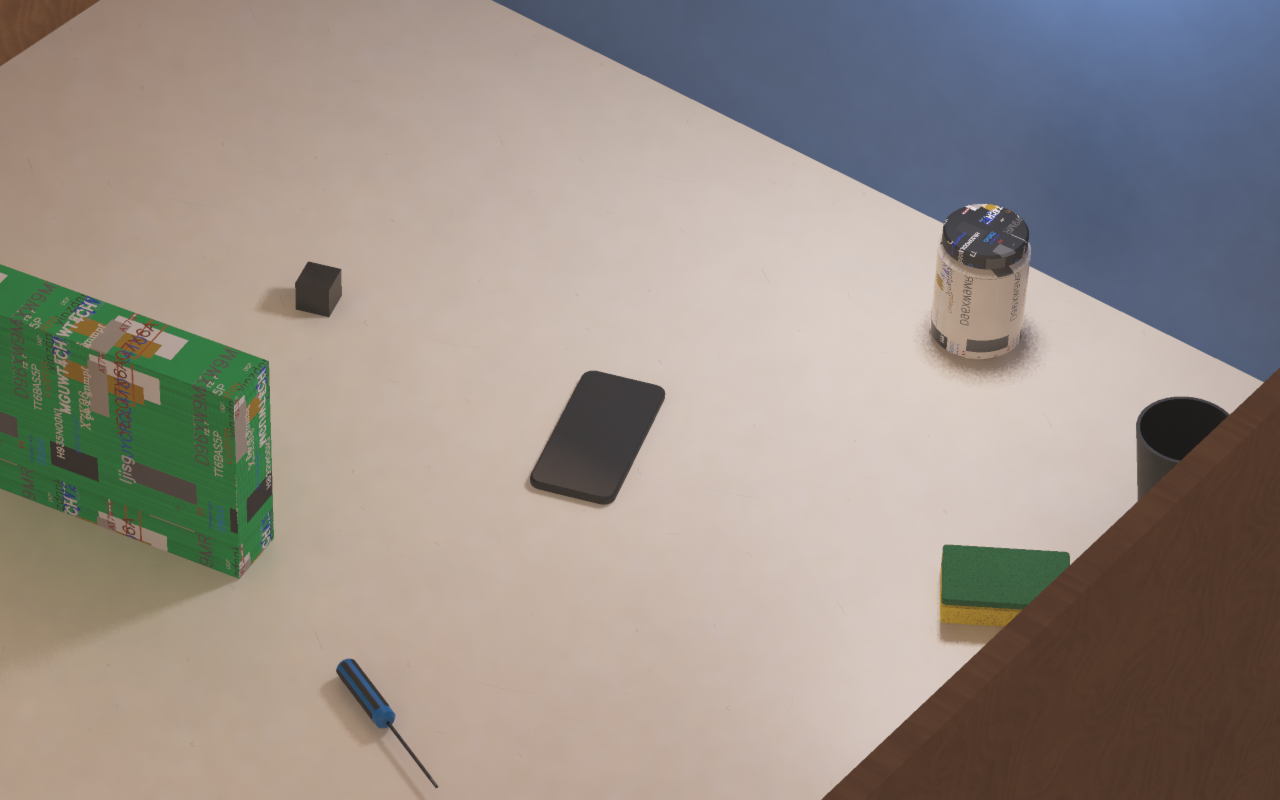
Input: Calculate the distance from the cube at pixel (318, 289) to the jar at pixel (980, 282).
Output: 0.55 metres
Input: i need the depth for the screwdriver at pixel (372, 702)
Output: 3.60 metres
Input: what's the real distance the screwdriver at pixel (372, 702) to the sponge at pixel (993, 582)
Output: 0.50 metres
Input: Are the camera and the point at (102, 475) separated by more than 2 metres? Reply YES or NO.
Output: YES
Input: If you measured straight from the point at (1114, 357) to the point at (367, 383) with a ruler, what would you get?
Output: 0.62 metres
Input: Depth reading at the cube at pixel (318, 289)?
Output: 3.95 metres
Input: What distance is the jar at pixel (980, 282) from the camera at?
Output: 3.89 metres
